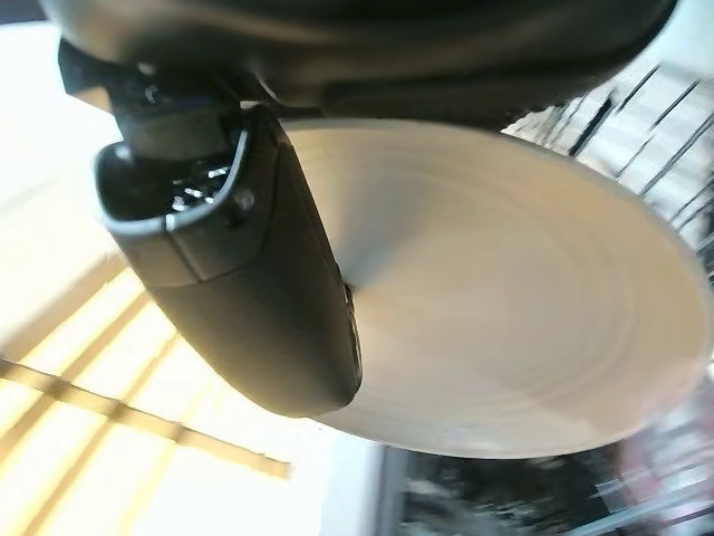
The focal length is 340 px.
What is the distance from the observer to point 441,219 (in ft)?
0.368

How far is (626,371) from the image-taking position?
0.132 metres

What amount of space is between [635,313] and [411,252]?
3.13 inches

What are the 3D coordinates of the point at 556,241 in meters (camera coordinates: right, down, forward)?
(0.062, -0.012, 0.106)

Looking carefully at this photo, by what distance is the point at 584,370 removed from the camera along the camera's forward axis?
143mm

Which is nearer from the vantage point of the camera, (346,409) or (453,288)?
(453,288)

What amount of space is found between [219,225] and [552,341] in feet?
0.461

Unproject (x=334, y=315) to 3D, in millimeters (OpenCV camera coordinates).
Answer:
(-6, 9, 83)

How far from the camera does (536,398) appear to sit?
164mm

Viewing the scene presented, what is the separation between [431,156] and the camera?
3.47 inches

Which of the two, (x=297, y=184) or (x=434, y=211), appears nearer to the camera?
(x=297, y=184)

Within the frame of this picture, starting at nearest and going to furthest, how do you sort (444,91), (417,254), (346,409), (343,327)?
(444,91) < (343,327) < (417,254) < (346,409)

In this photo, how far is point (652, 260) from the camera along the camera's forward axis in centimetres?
10.3

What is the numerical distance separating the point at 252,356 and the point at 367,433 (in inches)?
5.86

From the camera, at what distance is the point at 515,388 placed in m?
0.167

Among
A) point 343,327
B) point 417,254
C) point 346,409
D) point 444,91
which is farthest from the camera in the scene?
point 346,409

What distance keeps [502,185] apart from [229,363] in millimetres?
84

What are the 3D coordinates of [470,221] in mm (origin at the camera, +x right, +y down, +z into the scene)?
(37, -19, 110)

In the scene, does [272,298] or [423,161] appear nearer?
[272,298]

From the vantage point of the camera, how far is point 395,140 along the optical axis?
0.277ft

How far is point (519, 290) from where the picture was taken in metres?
0.129

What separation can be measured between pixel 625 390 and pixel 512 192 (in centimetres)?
10.3

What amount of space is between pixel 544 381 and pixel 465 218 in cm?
9.8
